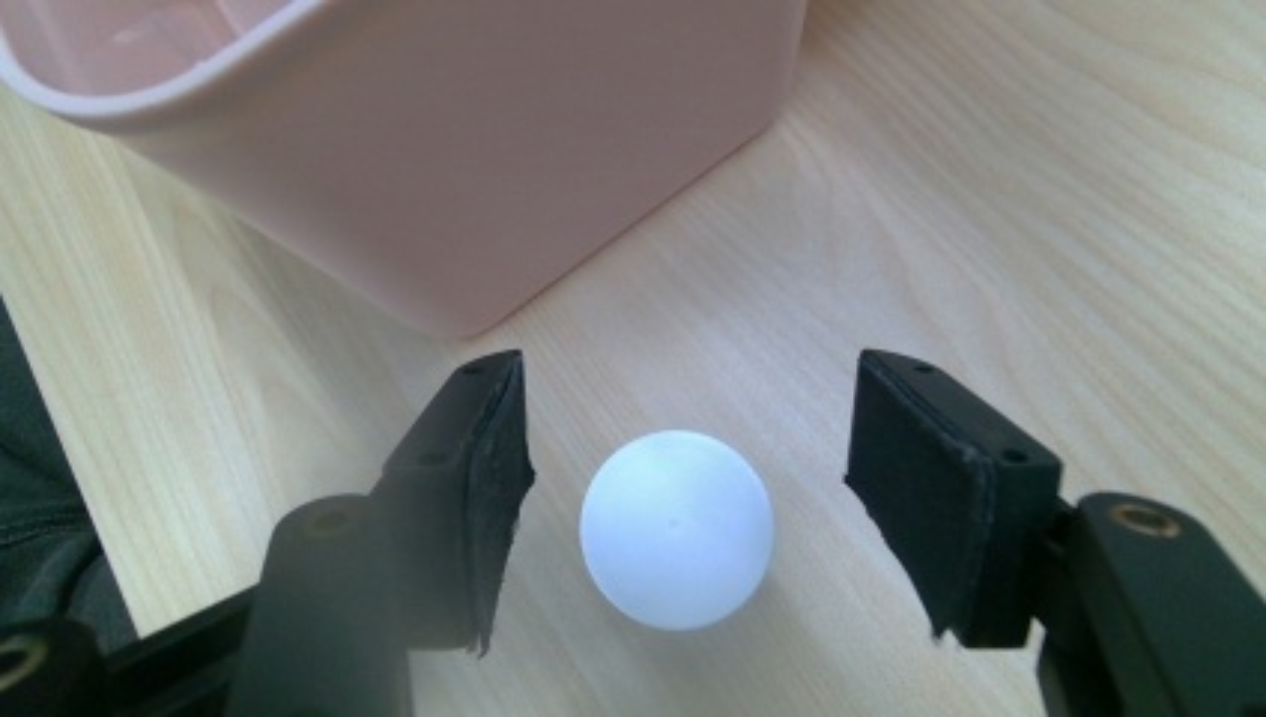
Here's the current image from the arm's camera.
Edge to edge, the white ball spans 4.0 cm.
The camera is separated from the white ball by 13.4 cm.
